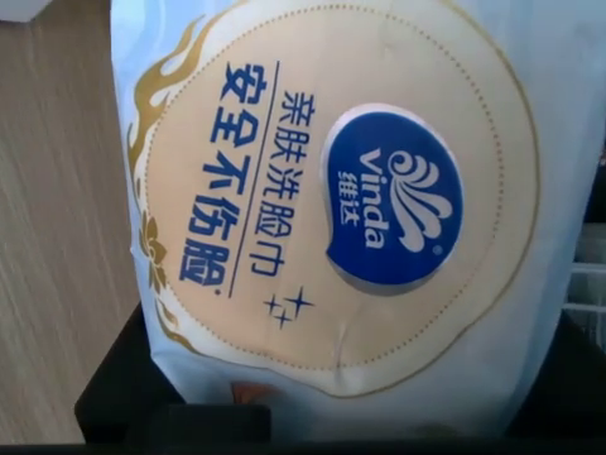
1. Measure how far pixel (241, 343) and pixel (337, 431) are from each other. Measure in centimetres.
Around 2.1 centimetres.
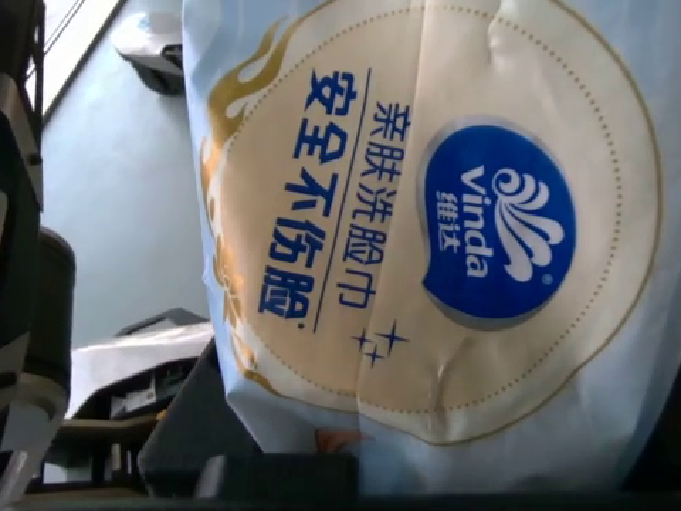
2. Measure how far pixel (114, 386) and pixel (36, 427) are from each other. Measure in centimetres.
Around 57.3 centimetres.
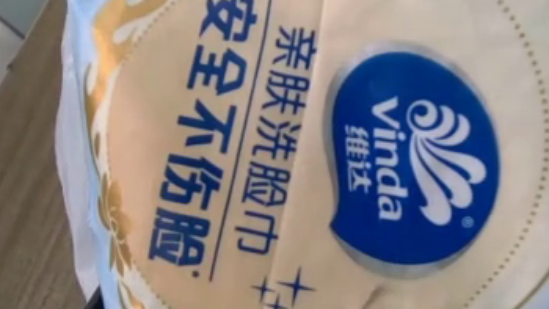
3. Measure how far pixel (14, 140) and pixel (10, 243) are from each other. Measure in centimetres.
Around 4.5 centimetres.
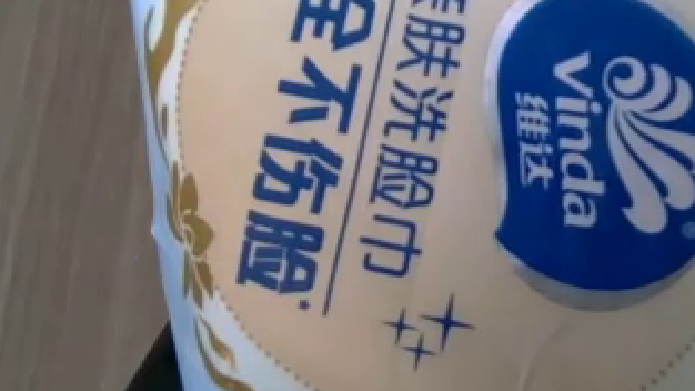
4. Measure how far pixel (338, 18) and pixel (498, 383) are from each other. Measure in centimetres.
Around 3.4 centimetres.
